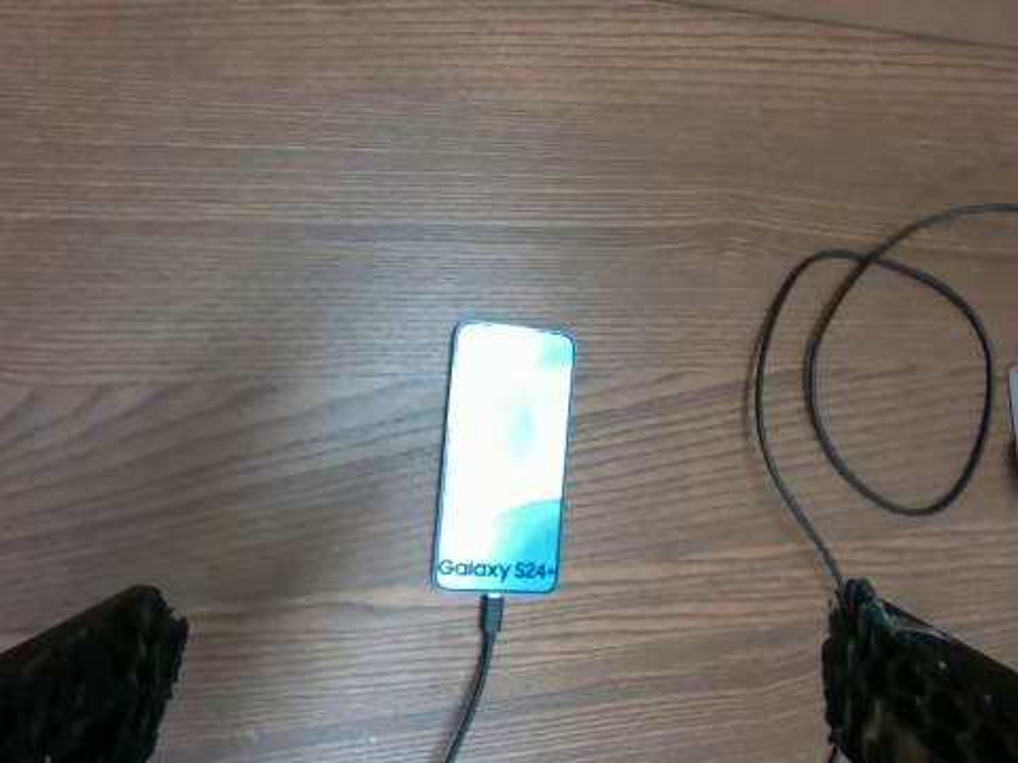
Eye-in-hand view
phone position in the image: (507,458)
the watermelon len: can't see any watermelon
